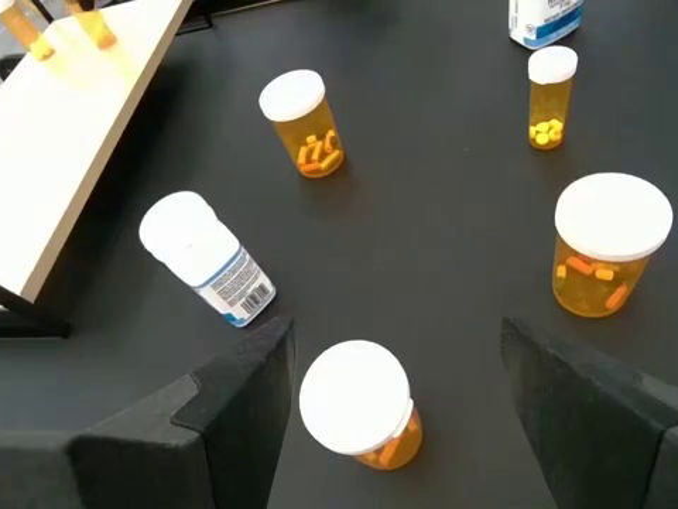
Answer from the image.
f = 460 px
Question: Work out which of pixel x=171, y=171 and pixel x=523, y=303 is closer to the camera.
Answer: pixel x=523, y=303

Question: Estimate the camera's range to pixel x=345, y=156. In cm, please. Just the number.
Answer: 35.8

Question: Estimate how far from the lens pixel x=113, y=273 is. In cm, please. Just the number.
Answer: 36.0

Question: How far are pixel x=345, y=156 and pixel x=475, y=34 from each other, in cm? Just the number.
Answer: 16.5

Question: What's the depth to pixel x=345, y=110, in cm? Just the number.
Answer: 38.8

Question: distance from camera to pixel x=475, y=34, in cm? Just the number.
Answer: 39.4

